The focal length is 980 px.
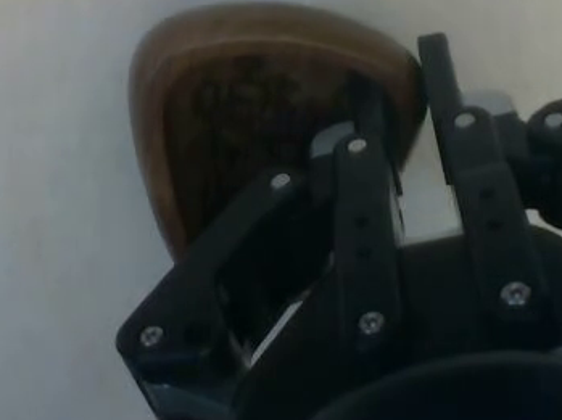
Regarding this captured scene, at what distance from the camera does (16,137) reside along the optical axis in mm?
331

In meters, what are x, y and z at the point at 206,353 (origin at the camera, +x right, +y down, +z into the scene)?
(-0.012, 0.023, 0.154)

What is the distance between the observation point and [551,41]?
31.0cm

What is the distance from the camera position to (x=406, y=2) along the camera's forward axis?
30.3cm

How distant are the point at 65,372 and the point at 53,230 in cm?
6.8

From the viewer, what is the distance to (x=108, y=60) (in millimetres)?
315

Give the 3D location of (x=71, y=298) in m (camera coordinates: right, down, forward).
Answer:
(-0.079, 0.033, 0.368)

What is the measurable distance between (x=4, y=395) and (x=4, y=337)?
0.031 meters

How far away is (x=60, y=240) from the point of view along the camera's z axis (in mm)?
354

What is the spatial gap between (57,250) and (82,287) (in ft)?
0.061

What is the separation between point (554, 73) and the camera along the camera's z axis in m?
0.316

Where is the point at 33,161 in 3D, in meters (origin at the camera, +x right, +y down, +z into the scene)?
(-0.085, -0.016, 0.336)

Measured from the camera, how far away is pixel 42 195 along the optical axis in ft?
1.127

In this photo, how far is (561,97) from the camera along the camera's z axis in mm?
321

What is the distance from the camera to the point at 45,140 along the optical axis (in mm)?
331
